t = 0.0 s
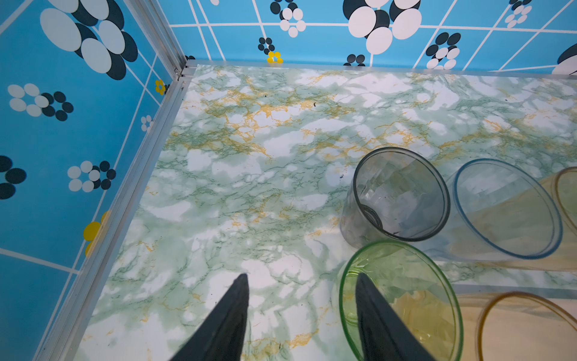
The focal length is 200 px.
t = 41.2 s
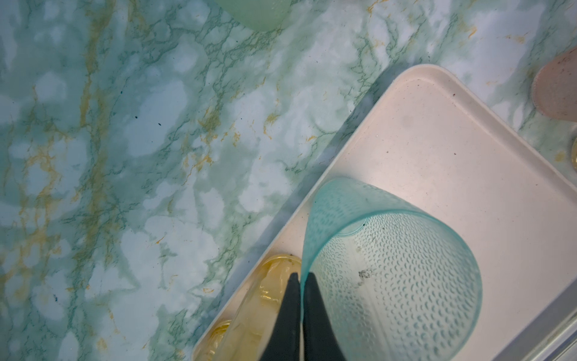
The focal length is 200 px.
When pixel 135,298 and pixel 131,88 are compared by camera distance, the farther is pixel 135,298.
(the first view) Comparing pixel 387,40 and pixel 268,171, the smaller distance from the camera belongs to pixel 268,171.
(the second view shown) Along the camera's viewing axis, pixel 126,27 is 18.6 centimetres out.
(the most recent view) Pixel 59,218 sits 21.5 centimetres from the camera.
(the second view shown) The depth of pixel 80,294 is 22.8 centimetres.
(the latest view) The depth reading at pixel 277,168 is 20.0 centimetres.
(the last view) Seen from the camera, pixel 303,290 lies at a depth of 7.7 centimetres.
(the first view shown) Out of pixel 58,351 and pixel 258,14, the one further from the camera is pixel 258,14.
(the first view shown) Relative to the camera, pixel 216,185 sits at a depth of 34.0 centimetres.
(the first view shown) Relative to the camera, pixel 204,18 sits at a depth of 42.8 centimetres.
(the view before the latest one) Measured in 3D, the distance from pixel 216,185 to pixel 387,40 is 46.0 centimetres.
